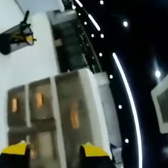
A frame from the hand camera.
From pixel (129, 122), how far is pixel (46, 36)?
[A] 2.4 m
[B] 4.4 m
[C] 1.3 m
B
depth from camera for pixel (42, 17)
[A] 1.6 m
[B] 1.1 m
B
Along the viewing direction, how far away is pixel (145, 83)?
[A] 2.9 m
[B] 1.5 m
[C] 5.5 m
A
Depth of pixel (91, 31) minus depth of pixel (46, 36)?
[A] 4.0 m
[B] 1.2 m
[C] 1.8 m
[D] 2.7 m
A
